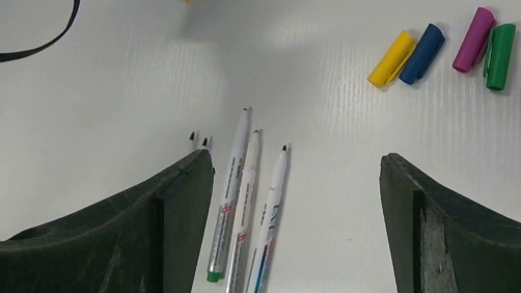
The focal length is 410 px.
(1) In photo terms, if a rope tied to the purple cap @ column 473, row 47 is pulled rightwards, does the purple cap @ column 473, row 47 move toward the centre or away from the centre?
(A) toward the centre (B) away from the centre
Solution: B
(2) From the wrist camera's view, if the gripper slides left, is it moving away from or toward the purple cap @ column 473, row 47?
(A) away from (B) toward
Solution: A
